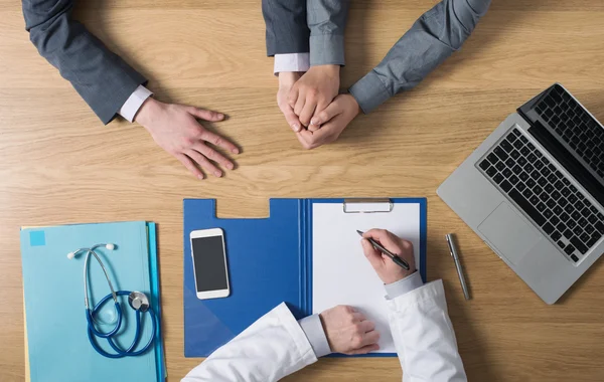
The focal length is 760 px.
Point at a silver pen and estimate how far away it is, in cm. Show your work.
Location: (457, 264)
Edge pixels: (448, 233), (468, 299)
Apparent span = √((468 - 448)² + (299 - 233)²) = 69 px
Physical span ≈ 13.3 cm
Depth = focal length · physical span / apparent span = 760 · 13.3 / 69 = 146.5 cm
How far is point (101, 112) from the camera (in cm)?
147.0
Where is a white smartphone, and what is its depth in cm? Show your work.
Location: (209, 263)
Edge pixels: (205, 229), (213, 298)
Apparent span = √((213 - 205)² + (298 - 229)²) = 69 px
Physical span ≈ 13.4 cm
Depth = focal length · physical span / apparent span = 760 · 13.4 / 69 = 147.6 cm
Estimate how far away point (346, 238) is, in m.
1.496
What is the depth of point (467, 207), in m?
1.483
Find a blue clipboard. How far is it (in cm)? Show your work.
Location: (258, 268)
Edge pixels: (183, 305), (423, 198)
Apparent span = √((423 - 183)² + (305 - 198)²) = 263 px
Physical span ≈ 51.3 cm
Depth = focal length · physical span / apparent span = 760 · 51.3 / 263 = 148.2 cm
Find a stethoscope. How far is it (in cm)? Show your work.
Location: (132, 301)
Edge pixels: (86, 248), (135, 355)
Apparent span = √((135 - 86)² + (355 - 248)²) = 118 px
Physical span ≈ 22.7 cm
Depth = focal length · physical span / apparent span = 760 · 22.7 / 118 = 146.2 cm
